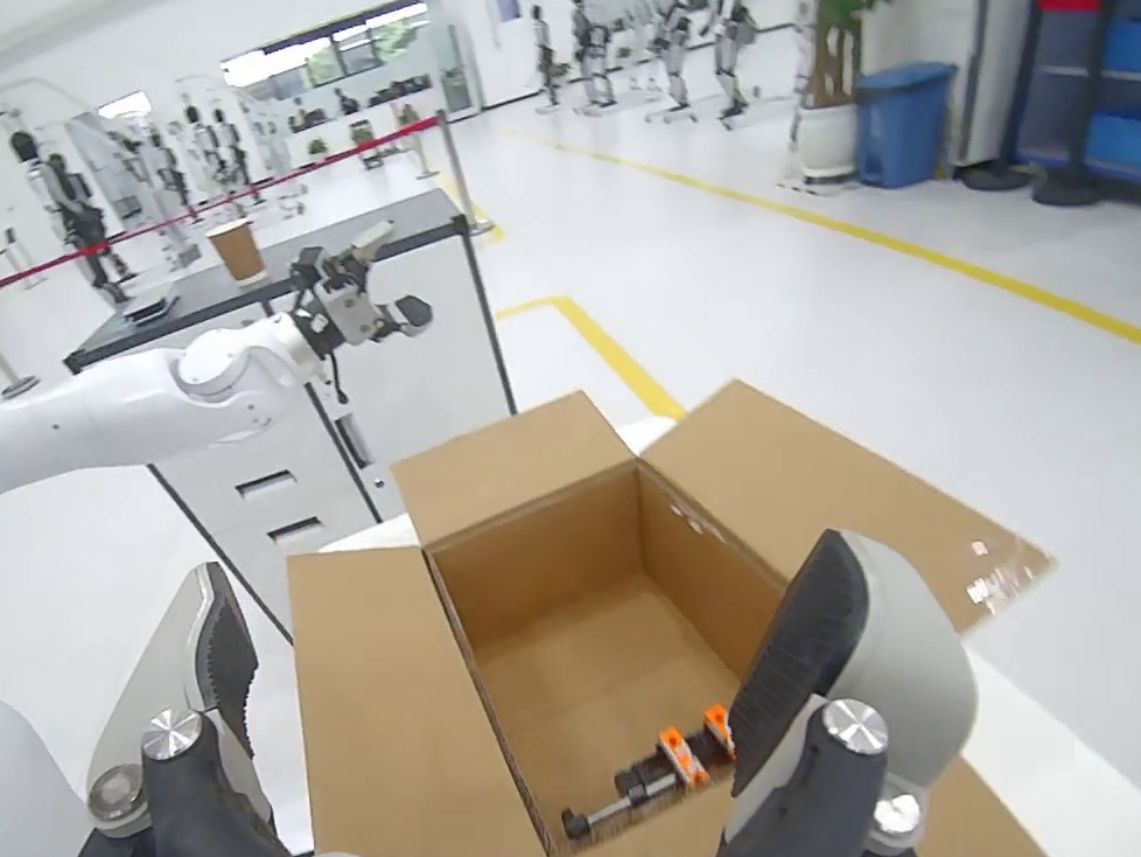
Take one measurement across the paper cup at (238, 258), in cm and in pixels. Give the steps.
Physical size ~ 9.7 cm
Opposite edges: (227, 223), (246, 282)
Size in pixels = sqrt((246 - 227)**2 + (282 - 223)**2) = 62 px
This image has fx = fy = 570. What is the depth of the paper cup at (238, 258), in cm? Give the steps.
Distance from the camera = focal length * physical size / size in pixels = 570 * 9.7 / 62 = 89.2 cm
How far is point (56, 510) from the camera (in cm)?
237.5
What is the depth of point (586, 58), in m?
5.242
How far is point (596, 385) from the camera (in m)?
2.096
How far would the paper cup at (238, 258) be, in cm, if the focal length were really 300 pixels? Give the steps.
Distance from the camera = focal length * physical size / size in pixels = 300 * 9.7 / 62 = 46.9 cm
